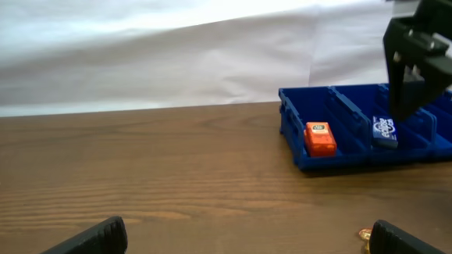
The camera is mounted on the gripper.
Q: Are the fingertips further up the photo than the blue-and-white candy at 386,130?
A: no
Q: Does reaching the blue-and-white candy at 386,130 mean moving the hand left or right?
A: right
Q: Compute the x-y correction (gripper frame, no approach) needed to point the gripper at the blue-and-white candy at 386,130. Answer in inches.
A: right 8.1 in, down 3.4 in
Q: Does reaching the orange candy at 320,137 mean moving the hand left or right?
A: right
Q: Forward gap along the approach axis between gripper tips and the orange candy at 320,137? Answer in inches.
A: 11.3 in
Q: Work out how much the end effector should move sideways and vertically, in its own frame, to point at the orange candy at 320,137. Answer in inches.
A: right 4.0 in, down 3.7 in
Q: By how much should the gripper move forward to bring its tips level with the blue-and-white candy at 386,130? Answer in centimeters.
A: 30.3 cm
